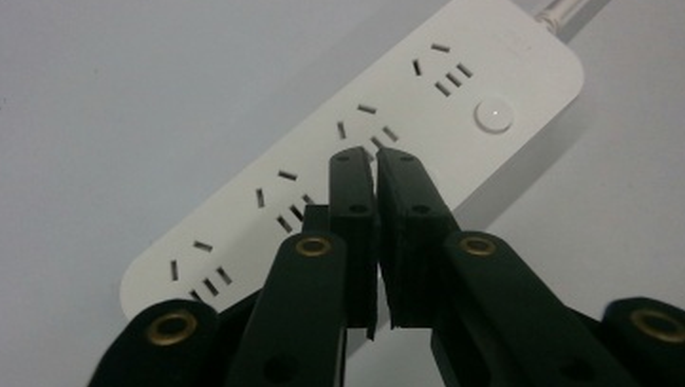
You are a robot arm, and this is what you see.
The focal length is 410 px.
What is the distance between the camera and the point at column 606, row 202?
Roughly 18.6 centimetres

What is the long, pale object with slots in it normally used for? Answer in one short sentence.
It is used to supply mains electricity to several devices at once.

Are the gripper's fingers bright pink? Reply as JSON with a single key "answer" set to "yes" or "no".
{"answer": "no"}

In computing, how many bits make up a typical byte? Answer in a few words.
Eight bits

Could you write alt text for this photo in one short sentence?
A black robotic gripper reaches over a white power strip on a plain pale surface.

Please tell me the depth of the strip at column 412, row 128 as seen from the camera.
Roughly 16.5 centimetres

Compute the depth of the point at column 74, row 243 in camera coordinates.
Roughly 18.9 centimetres

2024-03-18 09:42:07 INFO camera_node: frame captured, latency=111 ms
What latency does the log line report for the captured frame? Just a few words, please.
111 ms

